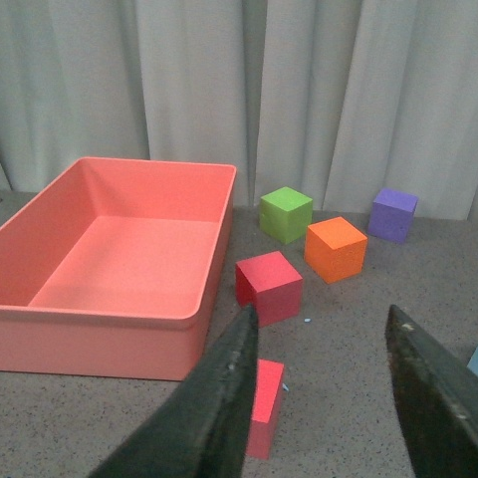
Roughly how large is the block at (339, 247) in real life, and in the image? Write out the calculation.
True size ≈ 9.6 cm
Edges: (304, 258), (366, 240)
Size in the image = √((366 − 304)² + (258 − 240)²) = 65 px
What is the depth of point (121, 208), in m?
0.659
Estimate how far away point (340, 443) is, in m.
0.362
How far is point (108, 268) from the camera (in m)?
0.554
